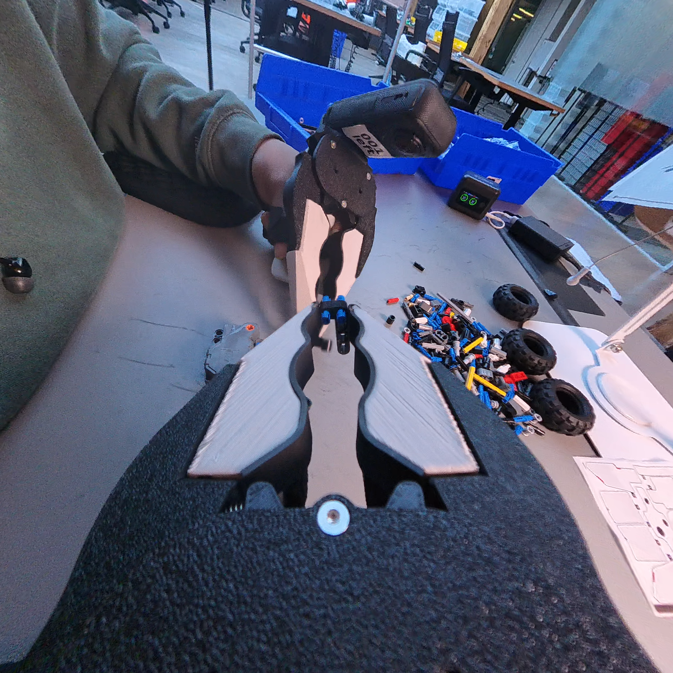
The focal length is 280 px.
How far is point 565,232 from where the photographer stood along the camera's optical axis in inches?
111.82

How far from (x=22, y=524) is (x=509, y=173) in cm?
83.7

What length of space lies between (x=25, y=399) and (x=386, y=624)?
236mm

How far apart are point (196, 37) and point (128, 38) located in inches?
184.03

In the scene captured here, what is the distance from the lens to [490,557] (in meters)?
0.05

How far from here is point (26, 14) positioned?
187mm

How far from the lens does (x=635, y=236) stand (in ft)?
11.47

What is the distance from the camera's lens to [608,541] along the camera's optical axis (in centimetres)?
22.0

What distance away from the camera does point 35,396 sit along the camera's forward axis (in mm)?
177

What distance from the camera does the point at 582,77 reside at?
4.08 meters

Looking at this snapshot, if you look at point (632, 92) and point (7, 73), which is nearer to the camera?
point (7, 73)

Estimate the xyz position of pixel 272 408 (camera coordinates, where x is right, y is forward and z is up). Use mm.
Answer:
(-18, 79, -20)

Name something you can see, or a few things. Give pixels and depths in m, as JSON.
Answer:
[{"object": "printed sheet", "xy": [633, 517], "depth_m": 0.236}]

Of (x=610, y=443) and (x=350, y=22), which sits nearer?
(x=610, y=443)

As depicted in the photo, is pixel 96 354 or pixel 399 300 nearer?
pixel 96 354

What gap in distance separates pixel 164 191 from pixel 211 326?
7.36 inches

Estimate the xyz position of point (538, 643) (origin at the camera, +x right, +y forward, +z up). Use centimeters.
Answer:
(2.8, 3.9, -4.2)

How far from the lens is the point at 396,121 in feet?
0.59
